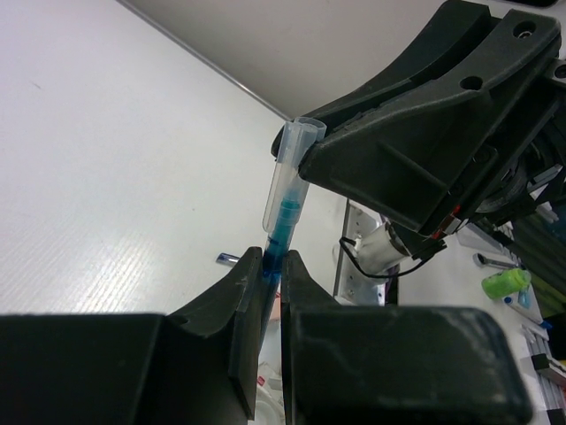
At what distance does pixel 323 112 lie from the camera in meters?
0.123

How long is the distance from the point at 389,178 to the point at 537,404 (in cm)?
76.0

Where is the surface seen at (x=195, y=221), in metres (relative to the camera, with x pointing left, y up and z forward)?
(0.117, -0.006, 0.449)

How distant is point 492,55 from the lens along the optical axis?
0.133 meters

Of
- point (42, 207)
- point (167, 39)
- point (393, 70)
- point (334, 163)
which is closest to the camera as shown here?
point (334, 163)

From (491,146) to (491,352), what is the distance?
0.139 m

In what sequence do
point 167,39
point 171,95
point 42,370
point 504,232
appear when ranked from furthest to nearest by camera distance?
point 504,232 > point 167,39 > point 171,95 > point 42,370

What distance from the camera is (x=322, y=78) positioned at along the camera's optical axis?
0.732m

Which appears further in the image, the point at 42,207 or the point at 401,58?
the point at 42,207

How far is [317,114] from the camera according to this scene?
0.123 meters

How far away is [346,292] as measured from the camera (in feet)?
1.704

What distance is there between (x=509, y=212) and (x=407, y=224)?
6.25 inches

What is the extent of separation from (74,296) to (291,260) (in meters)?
0.296

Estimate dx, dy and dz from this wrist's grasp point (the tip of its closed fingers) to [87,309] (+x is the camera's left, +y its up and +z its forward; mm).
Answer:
(184, -72, 179)

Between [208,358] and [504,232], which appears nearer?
[208,358]

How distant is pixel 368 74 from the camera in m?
0.707

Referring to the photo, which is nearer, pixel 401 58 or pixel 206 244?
pixel 401 58

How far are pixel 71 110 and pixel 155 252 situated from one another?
219 mm

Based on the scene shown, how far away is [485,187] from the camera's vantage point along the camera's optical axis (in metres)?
0.157

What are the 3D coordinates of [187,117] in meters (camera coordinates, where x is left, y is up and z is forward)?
(0.155, 0.158, 0.548)

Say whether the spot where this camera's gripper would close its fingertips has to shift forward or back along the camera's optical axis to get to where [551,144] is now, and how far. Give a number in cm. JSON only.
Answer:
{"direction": "forward", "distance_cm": 6.3}

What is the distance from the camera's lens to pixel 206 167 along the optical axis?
0.510 meters

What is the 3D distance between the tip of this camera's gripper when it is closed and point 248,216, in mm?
359

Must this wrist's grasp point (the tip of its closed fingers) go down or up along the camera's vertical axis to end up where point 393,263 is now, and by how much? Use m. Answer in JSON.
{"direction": "down", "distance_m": 0.056}

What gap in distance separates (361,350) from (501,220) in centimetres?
29.0

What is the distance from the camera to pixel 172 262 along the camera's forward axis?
40.2 centimetres

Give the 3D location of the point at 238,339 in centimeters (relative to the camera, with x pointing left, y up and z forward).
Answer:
(1.0, -2.6, 7.3)
